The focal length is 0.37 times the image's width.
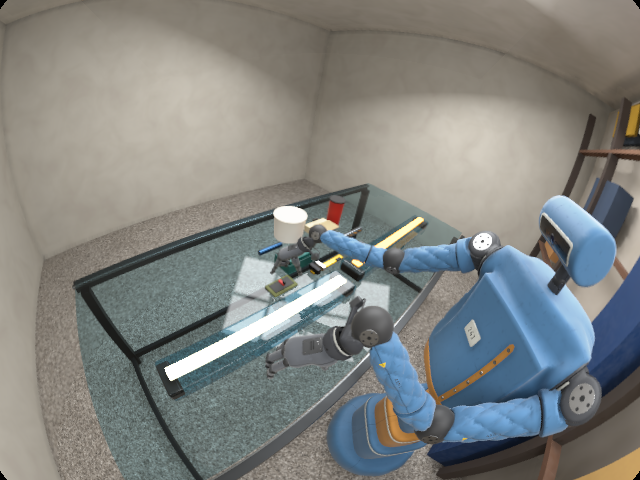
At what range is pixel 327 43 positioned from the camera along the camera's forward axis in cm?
304.0

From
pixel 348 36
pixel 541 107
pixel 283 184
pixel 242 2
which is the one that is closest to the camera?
pixel 541 107

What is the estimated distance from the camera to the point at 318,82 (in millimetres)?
3436

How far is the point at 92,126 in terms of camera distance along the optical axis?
149.3 cm

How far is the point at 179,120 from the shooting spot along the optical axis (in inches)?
89.91

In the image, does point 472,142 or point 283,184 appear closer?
point 472,142

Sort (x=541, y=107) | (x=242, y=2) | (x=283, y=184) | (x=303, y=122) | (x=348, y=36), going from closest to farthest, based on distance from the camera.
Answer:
(x=541, y=107) < (x=242, y=2) < (x=348, y=36) < (x=303, y=122) < (x=283, y=184)

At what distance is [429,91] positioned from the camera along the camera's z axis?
2.394 m

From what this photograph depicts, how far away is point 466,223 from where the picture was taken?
2.673 m

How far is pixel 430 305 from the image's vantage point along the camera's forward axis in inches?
87.97

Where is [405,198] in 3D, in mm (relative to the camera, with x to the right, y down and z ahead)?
(1217, -590, 3203)

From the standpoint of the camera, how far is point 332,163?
3.912m

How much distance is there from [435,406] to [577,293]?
6.038 ft

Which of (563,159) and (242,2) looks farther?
(242,2)

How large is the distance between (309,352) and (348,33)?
4.194 metres

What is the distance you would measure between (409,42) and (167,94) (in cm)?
311.6

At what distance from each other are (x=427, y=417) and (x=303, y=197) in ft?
11.928

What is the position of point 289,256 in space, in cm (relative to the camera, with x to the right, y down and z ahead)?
(-11.7, 6.3, 90.6)

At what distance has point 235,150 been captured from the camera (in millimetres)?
3120

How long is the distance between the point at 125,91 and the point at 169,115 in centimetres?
65.8

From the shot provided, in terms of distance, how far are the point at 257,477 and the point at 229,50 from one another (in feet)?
13.245

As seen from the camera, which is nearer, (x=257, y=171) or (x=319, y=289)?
(x=319, y=289)

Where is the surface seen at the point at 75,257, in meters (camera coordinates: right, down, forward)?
(-2.884, 0.206, 1.735)
